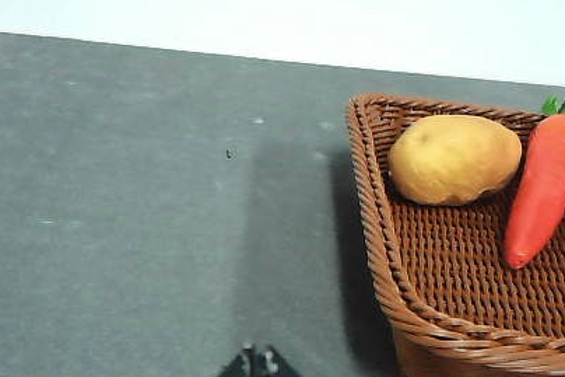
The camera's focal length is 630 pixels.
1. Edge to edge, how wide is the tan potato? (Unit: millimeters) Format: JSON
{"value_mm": 59}
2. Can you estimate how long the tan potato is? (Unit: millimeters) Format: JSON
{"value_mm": 86}
